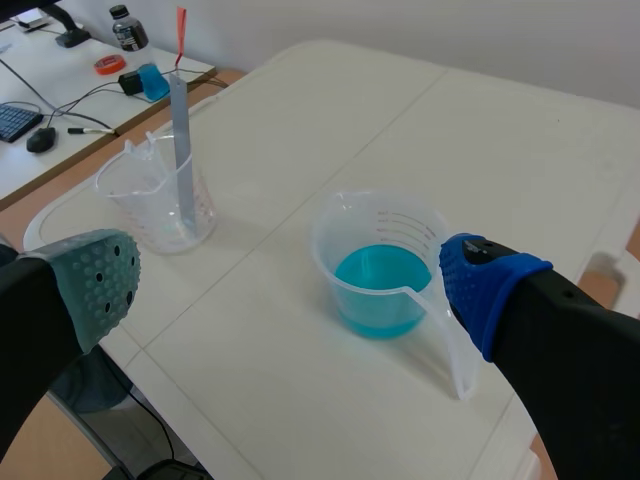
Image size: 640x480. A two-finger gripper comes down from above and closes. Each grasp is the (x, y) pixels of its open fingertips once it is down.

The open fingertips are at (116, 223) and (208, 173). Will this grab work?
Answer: Yes

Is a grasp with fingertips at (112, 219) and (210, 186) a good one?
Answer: Yes

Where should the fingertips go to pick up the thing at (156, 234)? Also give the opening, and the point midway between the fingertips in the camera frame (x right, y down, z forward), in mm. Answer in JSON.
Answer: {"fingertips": [[115, 225], [211, 180]], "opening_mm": 90, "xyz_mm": [-143, -31, 345]}

